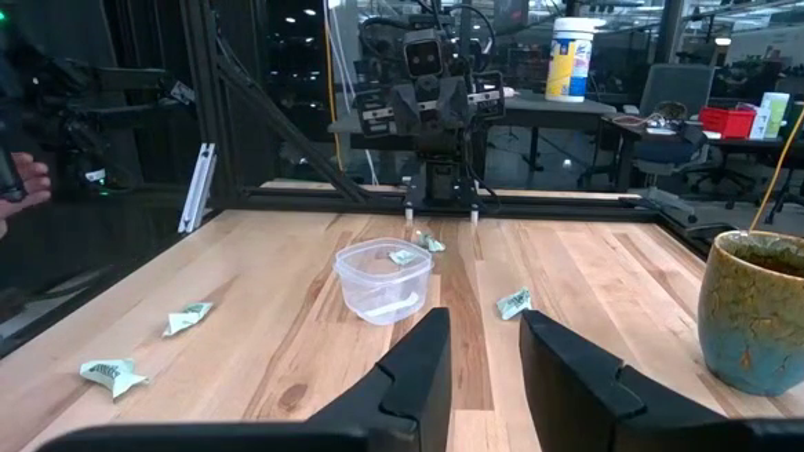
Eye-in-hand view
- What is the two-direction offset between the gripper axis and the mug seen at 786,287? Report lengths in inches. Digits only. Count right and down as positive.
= (8.8, 3.0)
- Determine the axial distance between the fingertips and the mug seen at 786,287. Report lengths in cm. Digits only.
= 18.4
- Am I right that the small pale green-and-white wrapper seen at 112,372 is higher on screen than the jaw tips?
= Nope.
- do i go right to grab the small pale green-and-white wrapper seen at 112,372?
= Nope.
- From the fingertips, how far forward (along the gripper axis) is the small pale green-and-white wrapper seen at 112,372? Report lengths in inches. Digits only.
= 7.5
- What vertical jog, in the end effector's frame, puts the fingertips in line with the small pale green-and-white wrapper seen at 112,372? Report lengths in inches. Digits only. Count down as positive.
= 6.0
